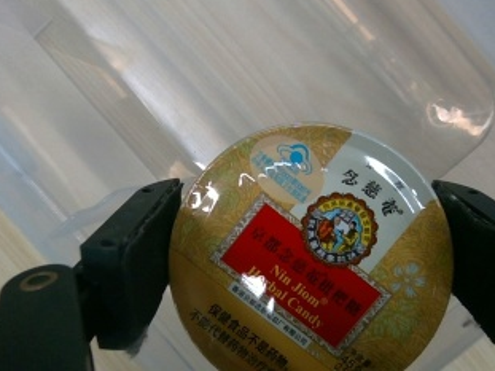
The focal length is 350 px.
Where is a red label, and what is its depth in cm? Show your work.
Position in the image: (320, 292)
Endpoints: (243, 231), (358, 320)
Span in pixels = sqrt((358 - 243)^2 + (320 - 231)^2) = 145 px
Physical span ≈ 3.0 cm
Depth = focal length * physical span / span in pixels = 350 * 3.0 / 145 = 7.2 cm
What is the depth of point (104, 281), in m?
0.062
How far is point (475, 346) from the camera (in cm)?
19.7
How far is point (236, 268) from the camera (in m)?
0.072
